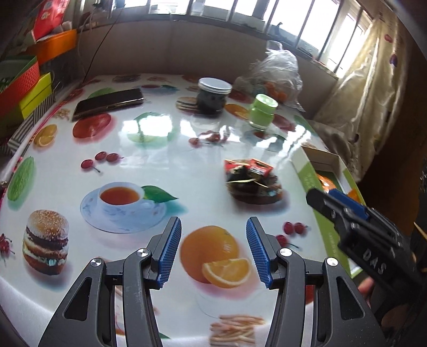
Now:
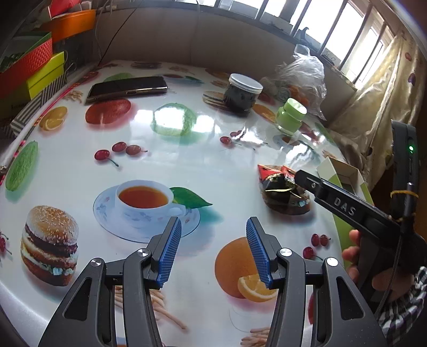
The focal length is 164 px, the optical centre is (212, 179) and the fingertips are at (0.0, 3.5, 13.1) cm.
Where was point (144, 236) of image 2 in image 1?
[120, 227]
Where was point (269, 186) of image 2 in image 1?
[231, 177]
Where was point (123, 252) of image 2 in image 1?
[102, 241]
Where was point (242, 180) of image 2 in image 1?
[208, 175]
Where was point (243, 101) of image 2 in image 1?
[214, 103]
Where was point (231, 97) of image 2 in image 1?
[203, 100]
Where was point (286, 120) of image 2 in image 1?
[257, 116]
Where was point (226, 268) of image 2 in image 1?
[191, 254]
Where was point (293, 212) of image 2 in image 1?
[262, 201]
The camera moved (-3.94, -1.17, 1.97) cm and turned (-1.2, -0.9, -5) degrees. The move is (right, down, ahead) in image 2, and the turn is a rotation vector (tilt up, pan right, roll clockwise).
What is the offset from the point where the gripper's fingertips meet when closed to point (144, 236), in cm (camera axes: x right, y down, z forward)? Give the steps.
Same point in image 1: (120, 227)
Lens distortion: too large to triangulate
Depth by eye ≈ 13.5 cm
Right of the camera ≈ -6.2 cm
Down from the camera ≈ 5.2 cm
Offset = (right, down, depth) − fingertips = (-6.2, 5.2, 13.5) − (0.0, 3.5, 13.1) = (-6.2, 1.7, 0.4) cm
Would closing now pinch that exact spot? no
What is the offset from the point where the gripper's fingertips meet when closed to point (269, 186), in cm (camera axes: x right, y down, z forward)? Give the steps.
Same point in image 1: (231, 177)
Lens distortion: too large to triangulate
Depth by eye ≈ 18.0 cm
Right of the camera ≈ 6.6 cm
Down from the camera ≈ 0.8 cm
Offset = (right, down, depth) − fingertips = (6.6, 0.8, 18.0) − (0.0, 3.5, 13.1) = (6.6, -2.7, 4.9) cm
Would closing now pinch that exact spot? no
